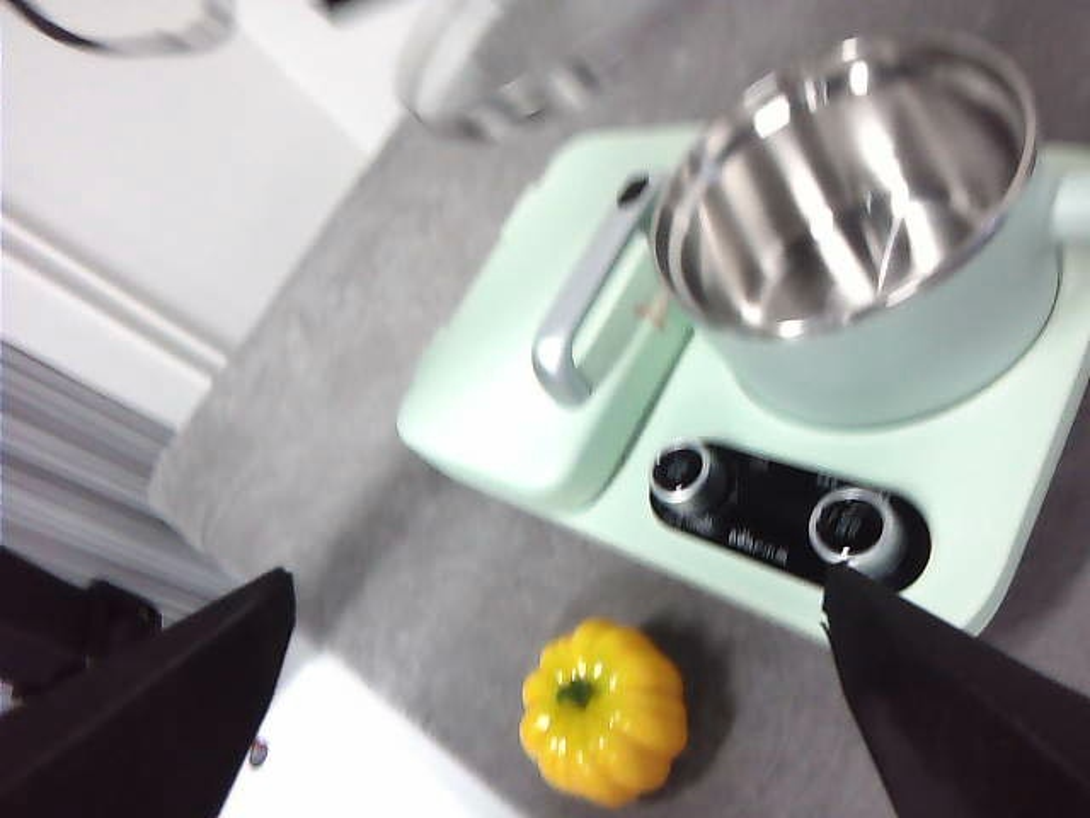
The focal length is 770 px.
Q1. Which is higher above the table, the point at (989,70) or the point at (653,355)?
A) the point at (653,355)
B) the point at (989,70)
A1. B

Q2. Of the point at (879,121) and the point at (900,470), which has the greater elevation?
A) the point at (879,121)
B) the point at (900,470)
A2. A

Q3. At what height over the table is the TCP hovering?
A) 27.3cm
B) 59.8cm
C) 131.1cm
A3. A

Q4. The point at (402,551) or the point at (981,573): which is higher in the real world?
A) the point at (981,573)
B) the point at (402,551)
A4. A

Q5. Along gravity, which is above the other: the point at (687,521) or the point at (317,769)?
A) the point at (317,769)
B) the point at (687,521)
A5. B

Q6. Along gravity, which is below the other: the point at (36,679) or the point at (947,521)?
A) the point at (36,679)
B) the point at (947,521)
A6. B

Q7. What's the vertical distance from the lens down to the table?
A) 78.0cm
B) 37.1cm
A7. B

